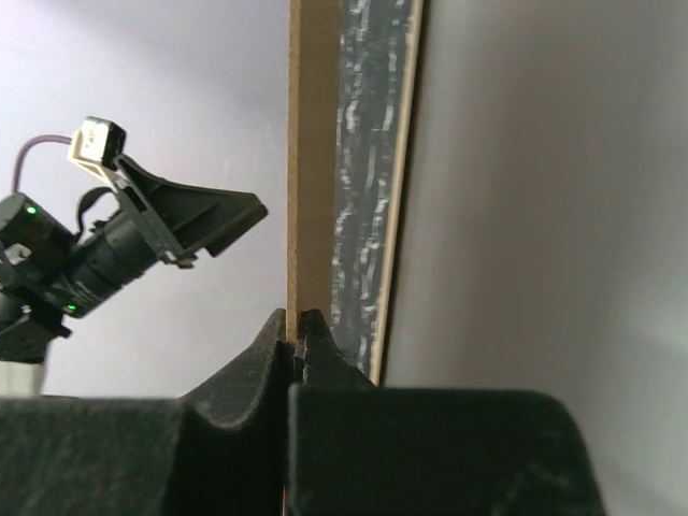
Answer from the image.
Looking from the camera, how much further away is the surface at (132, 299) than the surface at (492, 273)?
53.3 centimeters
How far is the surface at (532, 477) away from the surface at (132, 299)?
93.5 centimeters
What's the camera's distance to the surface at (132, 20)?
76.9 centimeters
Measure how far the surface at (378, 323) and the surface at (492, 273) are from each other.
16.8 centimeters
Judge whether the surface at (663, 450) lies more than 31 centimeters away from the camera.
no
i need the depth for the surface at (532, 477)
3.0 centimeters
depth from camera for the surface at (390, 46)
50.7 centimeters
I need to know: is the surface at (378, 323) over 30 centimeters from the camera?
yes
